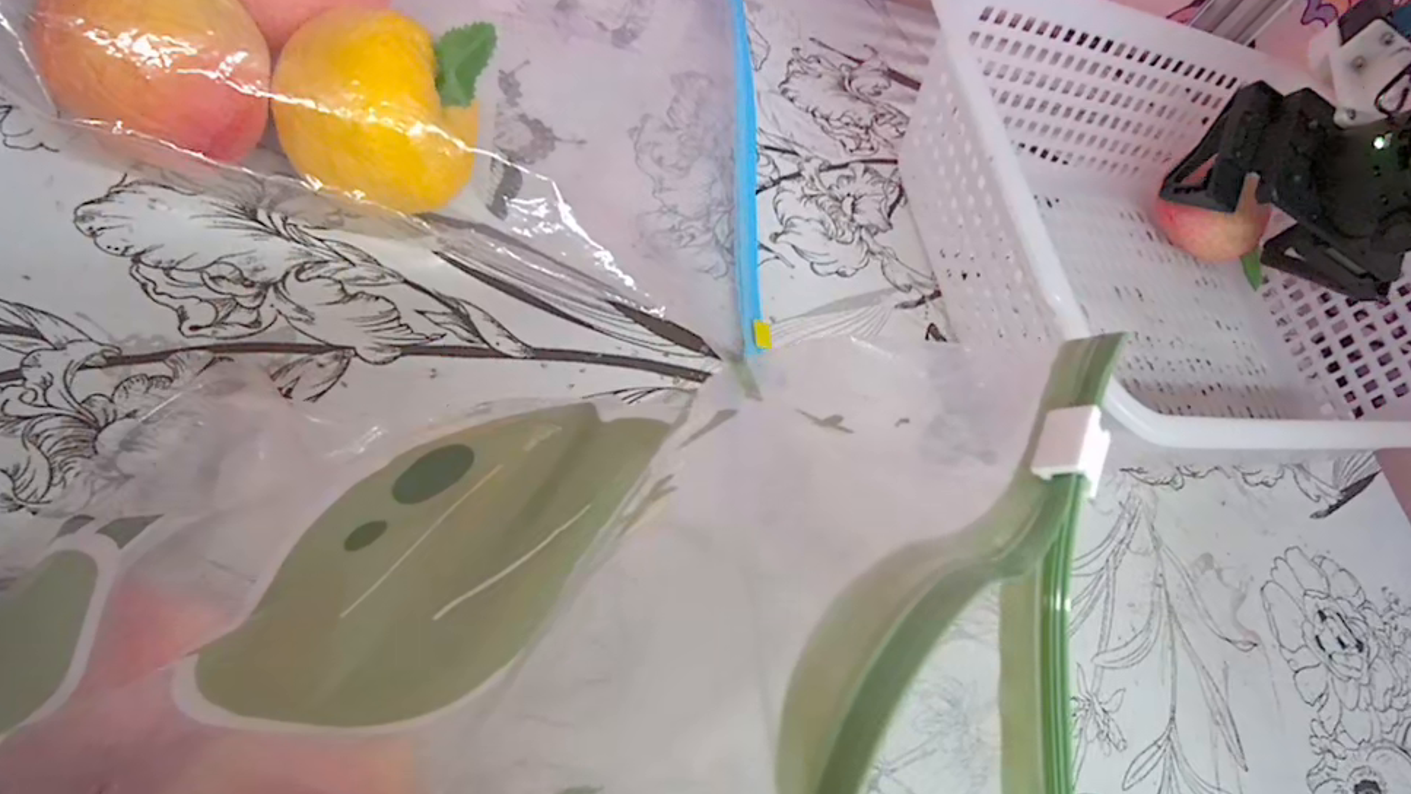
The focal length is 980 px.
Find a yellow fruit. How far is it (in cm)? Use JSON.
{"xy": [369, 133], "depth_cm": 34.5}
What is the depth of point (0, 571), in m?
0.283
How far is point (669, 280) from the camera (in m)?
0.454
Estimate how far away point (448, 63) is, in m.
0.364
